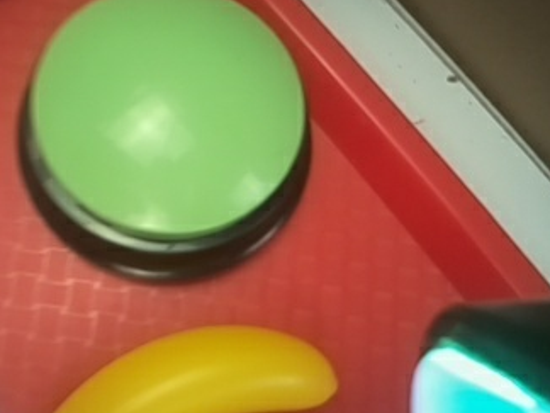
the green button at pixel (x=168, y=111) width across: 0.07 meters
